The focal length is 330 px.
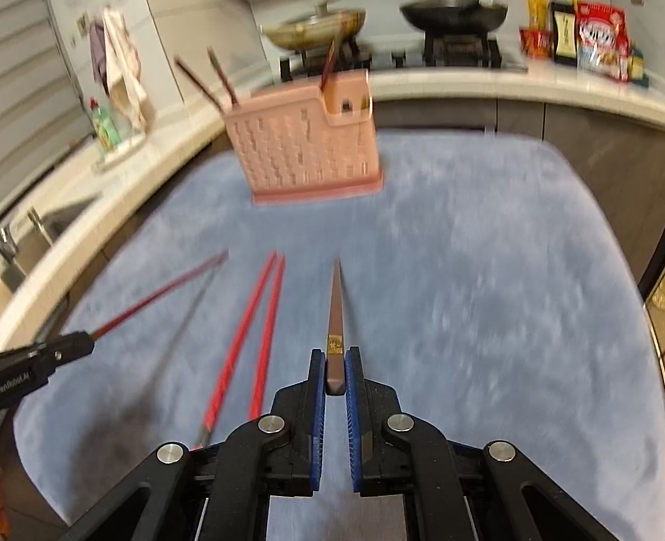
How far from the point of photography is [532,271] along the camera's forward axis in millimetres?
271

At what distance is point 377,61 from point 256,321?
2.928 ft

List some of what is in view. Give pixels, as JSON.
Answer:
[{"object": "brown wooden chopstick", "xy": [335, 310]}]

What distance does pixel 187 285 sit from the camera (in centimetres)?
35.9

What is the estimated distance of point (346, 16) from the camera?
72.9 cm

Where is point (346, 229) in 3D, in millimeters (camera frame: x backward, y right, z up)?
(-370, 16, 46)

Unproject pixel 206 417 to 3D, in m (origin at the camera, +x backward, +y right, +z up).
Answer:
(-0.236, -0.104, -0.120)

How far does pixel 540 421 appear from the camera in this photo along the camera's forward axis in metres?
0.18

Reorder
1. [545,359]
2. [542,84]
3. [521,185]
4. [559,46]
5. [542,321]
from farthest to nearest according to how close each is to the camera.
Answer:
[559,46] > [542,84] > [521,185] > [542,321] > [545,359]

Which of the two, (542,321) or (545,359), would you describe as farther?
(542,321)

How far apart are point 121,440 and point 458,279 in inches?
13.88

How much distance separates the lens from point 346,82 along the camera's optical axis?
1.205 ft

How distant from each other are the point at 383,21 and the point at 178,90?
783 mm

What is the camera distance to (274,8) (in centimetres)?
99.5

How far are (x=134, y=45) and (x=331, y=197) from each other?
845mm

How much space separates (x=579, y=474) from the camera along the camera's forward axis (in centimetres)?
14.1

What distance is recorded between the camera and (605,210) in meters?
0.67

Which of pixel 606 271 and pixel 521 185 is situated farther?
pixel 521 185
